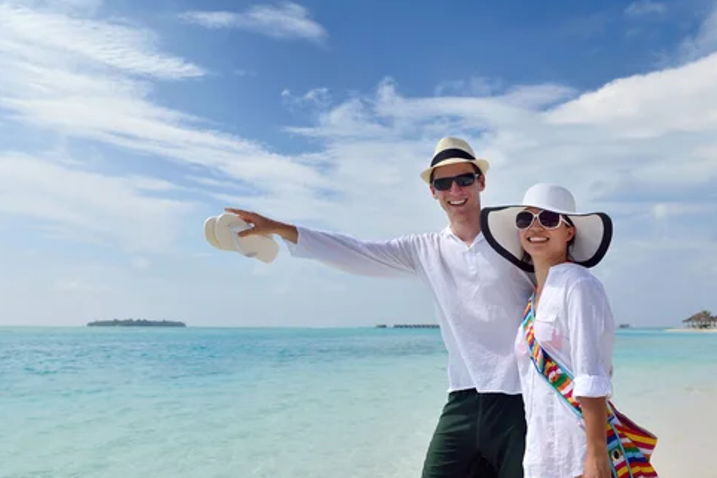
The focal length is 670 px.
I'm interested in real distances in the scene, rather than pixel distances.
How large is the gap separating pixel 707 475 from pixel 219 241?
4703mm

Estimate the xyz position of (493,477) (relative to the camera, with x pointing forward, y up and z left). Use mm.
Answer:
(2595, -919, -519)

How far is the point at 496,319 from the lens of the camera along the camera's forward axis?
238 cm

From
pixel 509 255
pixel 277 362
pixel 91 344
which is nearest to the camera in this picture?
pixel 509 255

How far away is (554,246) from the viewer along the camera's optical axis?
2.12m

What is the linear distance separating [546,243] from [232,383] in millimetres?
13929

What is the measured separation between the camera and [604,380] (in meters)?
1.83

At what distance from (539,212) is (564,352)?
45 centimetres

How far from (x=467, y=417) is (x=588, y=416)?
0.70m

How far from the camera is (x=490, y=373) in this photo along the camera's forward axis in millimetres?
2415

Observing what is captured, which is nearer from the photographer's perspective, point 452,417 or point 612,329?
point 612,329

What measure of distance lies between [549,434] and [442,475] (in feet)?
2.29

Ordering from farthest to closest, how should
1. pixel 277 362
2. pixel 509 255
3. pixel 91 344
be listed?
pixel 91 344 > pixel 277 362 > pixel 509 255

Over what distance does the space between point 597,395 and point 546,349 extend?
22cm

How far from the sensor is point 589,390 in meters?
1.82

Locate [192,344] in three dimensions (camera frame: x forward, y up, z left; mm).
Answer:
(44135, -6938, 10883)

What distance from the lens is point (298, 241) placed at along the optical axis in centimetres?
273

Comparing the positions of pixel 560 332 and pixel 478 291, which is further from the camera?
pixel 478 291

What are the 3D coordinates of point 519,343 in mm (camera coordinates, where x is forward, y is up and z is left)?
(2187, -338, -524)

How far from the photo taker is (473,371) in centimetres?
245

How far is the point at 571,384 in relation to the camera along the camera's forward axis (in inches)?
76.0

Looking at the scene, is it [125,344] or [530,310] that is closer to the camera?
[530,310]

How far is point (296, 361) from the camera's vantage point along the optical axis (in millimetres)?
24119
